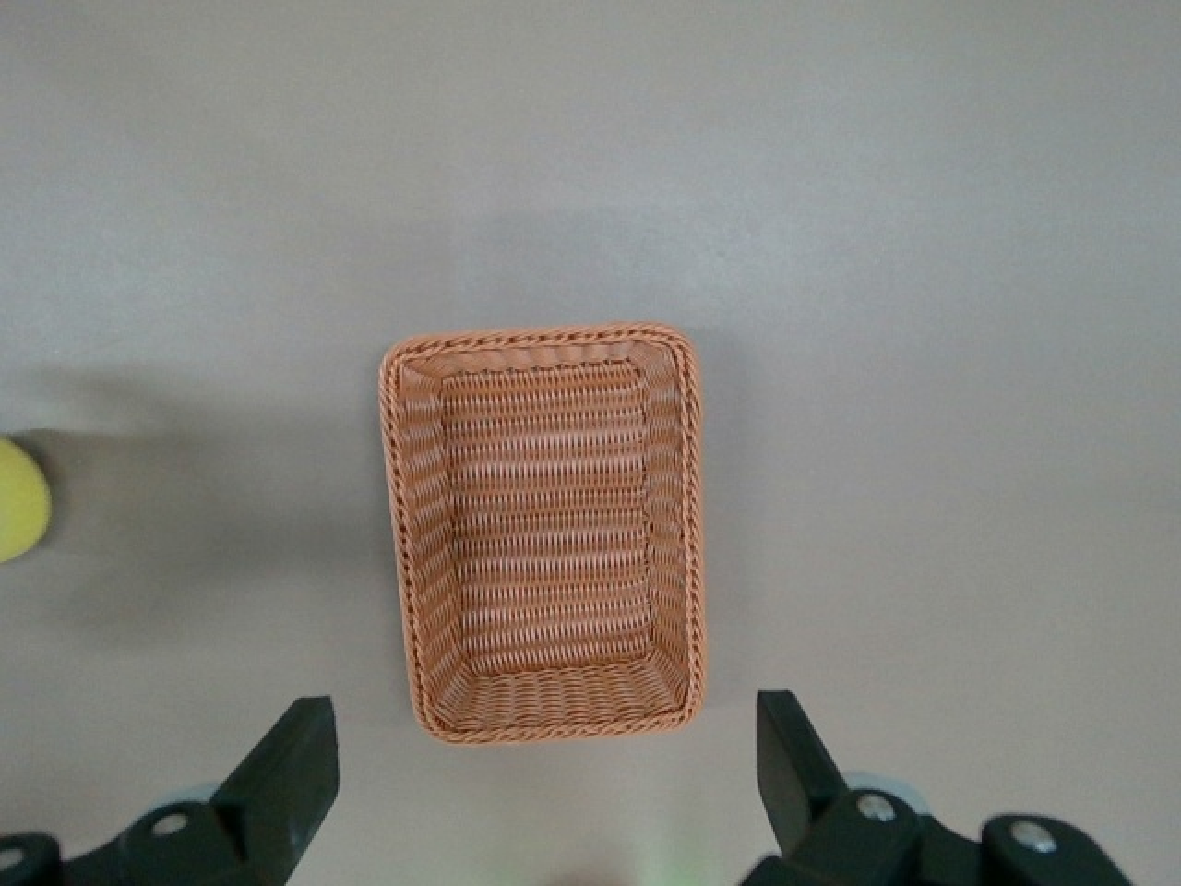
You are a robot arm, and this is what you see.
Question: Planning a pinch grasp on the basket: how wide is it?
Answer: 243 mm.

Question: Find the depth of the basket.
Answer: 611 mm.

